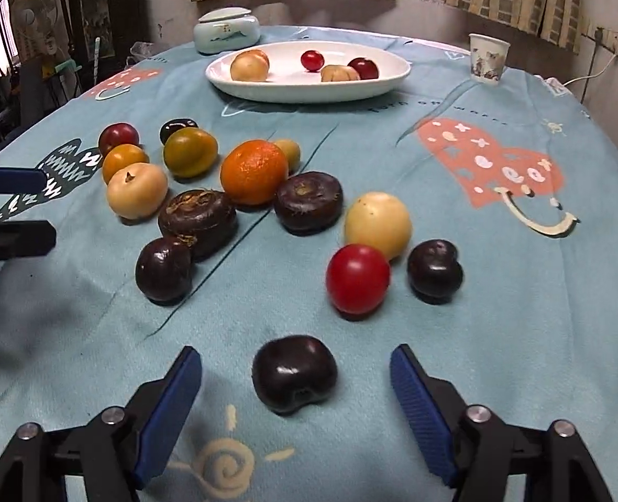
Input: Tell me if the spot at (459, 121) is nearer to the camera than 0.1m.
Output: no
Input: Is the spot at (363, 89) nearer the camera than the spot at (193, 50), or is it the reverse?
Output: the spot at (363, 89)
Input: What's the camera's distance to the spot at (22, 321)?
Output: 0.136m
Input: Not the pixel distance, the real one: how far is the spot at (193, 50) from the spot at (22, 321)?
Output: 0.637m
